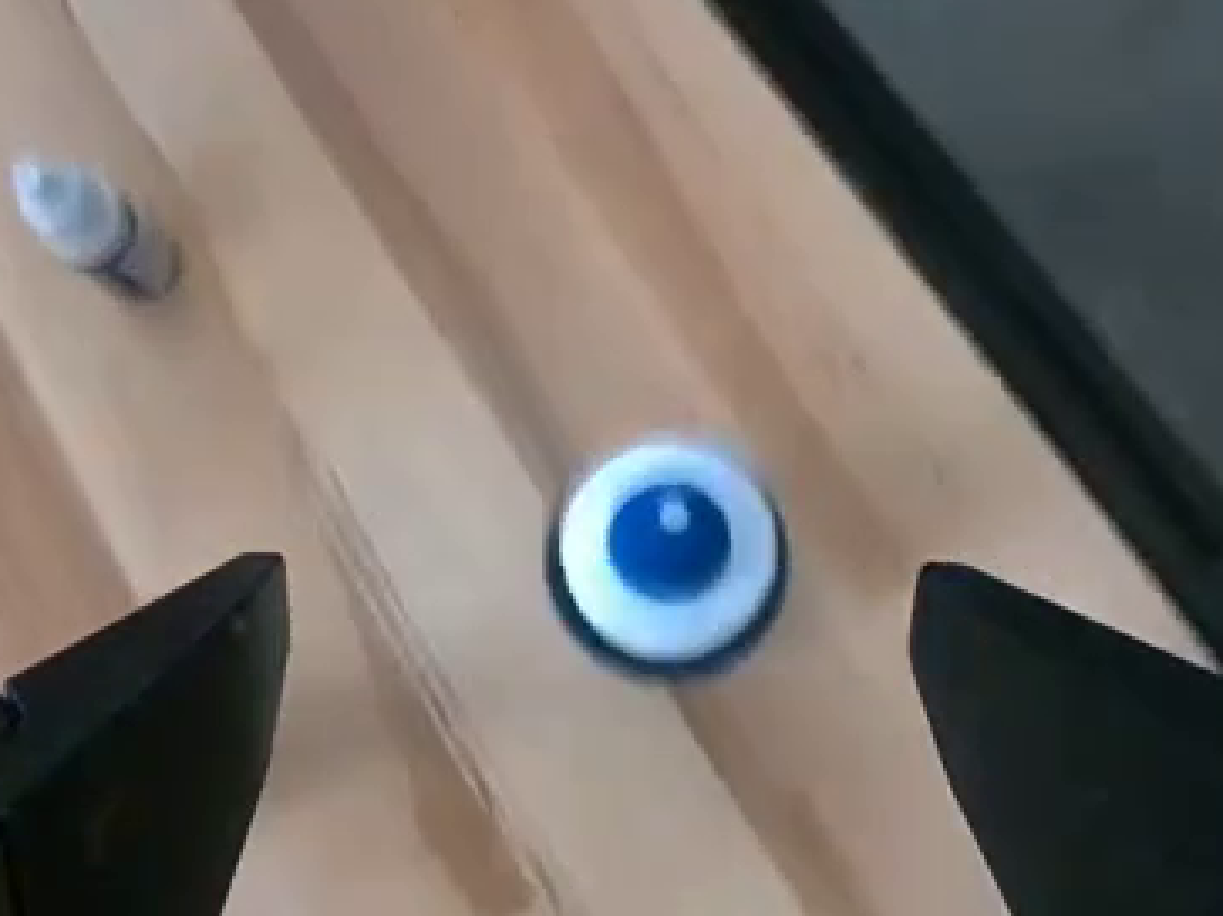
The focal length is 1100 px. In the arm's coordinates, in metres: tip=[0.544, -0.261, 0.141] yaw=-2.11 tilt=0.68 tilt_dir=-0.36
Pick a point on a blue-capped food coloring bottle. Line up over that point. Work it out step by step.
Blue-capped food coloring bottle: at (668, 553)
Where the gripper would land: (638, 647)
Gap right in the image: about 0.004 m
Gap up in the image: about 0.011 m
Image right, in the arm's axes = (cos(yaw), sin(yaw)) = (cos(-2.11), sin(-2.11)) = (-0.513, -0.858)
Image up, in the arm's axes = (-sin(yaw), cos(yaw)) = (0.858, -0.513)
Move = gap right * image right + gap up * image up = 0.004 * (-0.513, -0.858) + 0.011 * (0.858, -0.513) = (0.007, -0.009) m
Target = tip + move = (0.544, -0.261) + (0.007, -0.009) = (0.551, -0.270) m
Length of the move = sqrt(0.007^2 + (-0.009)^2) = 0.011 m
Already lined up (within 0.02 m)? 0.011 < 0.02, so yes
